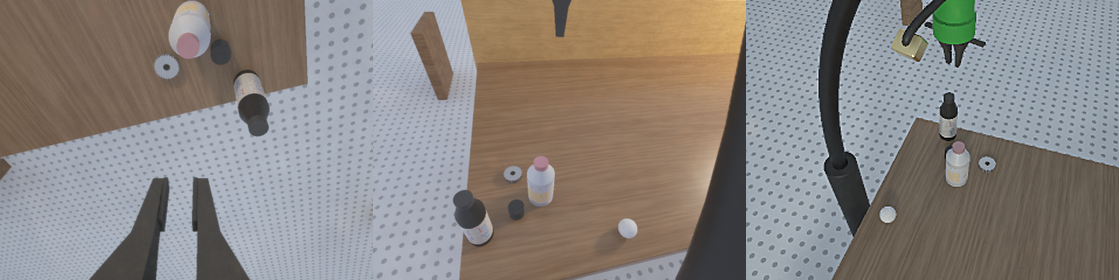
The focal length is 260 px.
Q1. Could you check which is nearer to the camera, the surface at 272,146 or the bottle near 190,30?
A1. The bottle near 190,30.

Q2. How much distance separates the camera from the cylinder near 220,52 in mm?
A2. 444 mm.

Q3. Please report the distance between the lens and the surface at 19,97. Report lengths in mm.
A3. 564 mm.

Q4. Does the camera see the surface at 58,153 from a shorter distance than the gear near 168,60? Write 1 for yes and 0 for no.
A4. 0

Q5. farther from camera: the surface at 307,43 or the surface at 47,39?
A5. The surface at 307,43.

Q6. Measured from the camera, is the surface at 70,104 farther than the surface at 296,113? Write 1 for yes and 0 for no.
A6. 0

